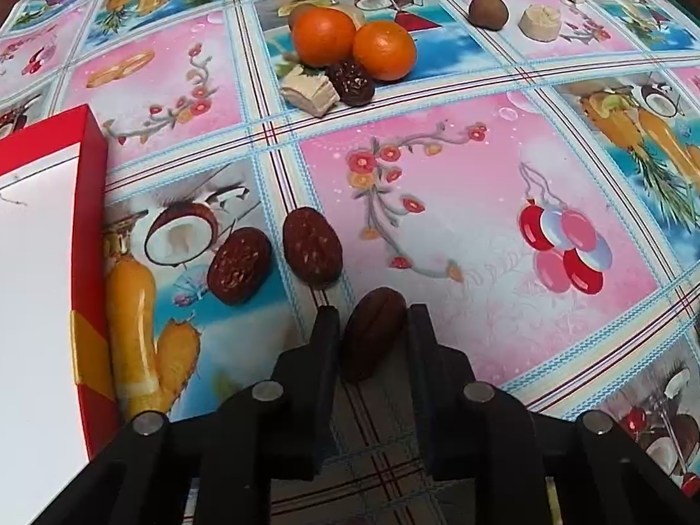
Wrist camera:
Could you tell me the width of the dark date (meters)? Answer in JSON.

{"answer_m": 0.016}

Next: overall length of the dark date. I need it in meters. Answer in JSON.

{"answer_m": 0.033}

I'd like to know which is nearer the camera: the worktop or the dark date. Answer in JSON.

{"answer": "dark date"}

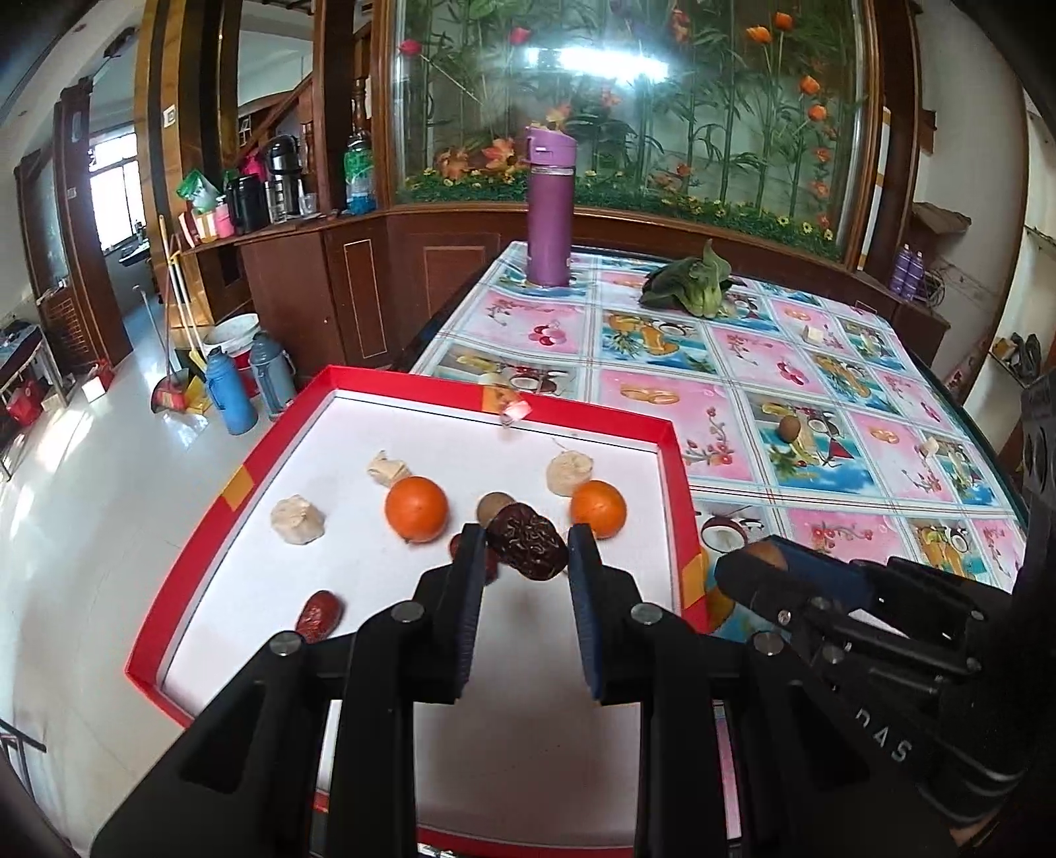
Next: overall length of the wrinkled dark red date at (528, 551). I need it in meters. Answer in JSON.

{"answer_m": 0.026}

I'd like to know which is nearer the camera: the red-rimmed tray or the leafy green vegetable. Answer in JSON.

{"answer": "red-rimmed tray"}

